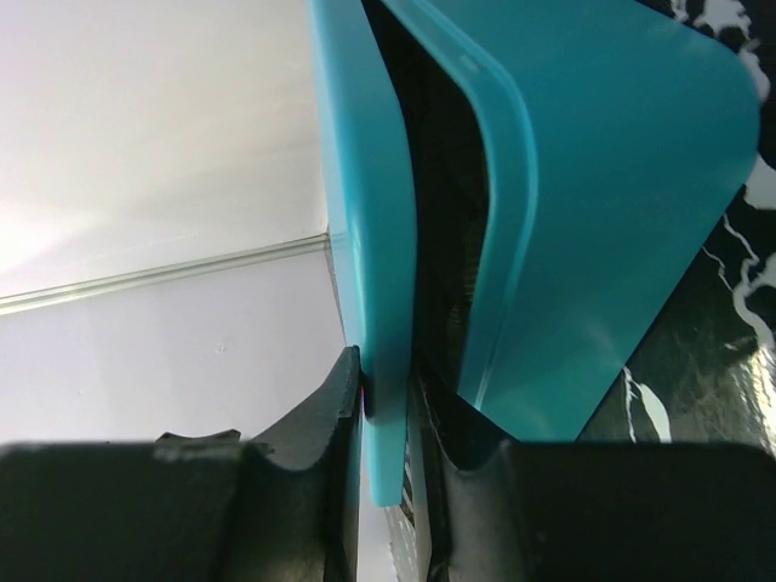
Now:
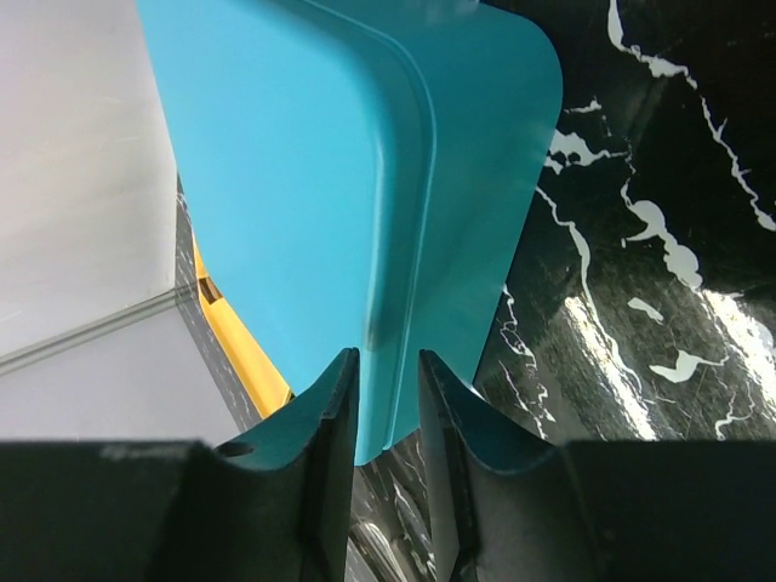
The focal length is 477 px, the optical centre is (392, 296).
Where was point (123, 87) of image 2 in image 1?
[306, 55]
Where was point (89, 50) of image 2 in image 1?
[279, 18]
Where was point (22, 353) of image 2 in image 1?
[192, 265]
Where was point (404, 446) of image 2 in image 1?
hidden
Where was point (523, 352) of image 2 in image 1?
hidden
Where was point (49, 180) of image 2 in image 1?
[229, 132]
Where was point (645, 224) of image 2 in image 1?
out of view
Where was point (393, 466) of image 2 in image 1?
hidden
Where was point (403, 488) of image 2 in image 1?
hidden
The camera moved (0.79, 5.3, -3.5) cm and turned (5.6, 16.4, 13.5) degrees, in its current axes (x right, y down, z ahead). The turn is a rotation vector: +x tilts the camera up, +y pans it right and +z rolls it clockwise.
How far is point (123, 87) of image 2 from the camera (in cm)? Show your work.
Same point in image 1: (306, 55)
Lens distortion: small
Corrected for the turn = (306, 55) rotated by (-5.6, -16.4, -13.5) degrees = (106, 132)
Shift in y = 132 - 87 = 45 px
Pixels from centre = 132 - 296 = -164 px
Depth = (focal length * move down - pixels from centre * move ahead) / shift = (477 * 5.3 - (-164) * (-3.5)) / 45 = (2528.1 - 574) / 45 = 1954.1 / 45 = 43.4 cm
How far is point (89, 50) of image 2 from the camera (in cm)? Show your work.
Same point in image 1: (279, 18)
Lens distortion: small
Corrected for the turn = (279, 18) rotated by (-5.6, -16.4, -13.5) degrees = (66, 97)
Shift in y = 97 - 50 = 47 px
Pixels from centre = 97 - 296 = -199 px
Depth = (focal length * move down - pixels from centre * move ahead) / shift = (477 * 5.3 - (-199) * (-3.5)) / 47 = (2528.1 - 696.5) / 47 = 1831.6 / 47 = 39.0 cm
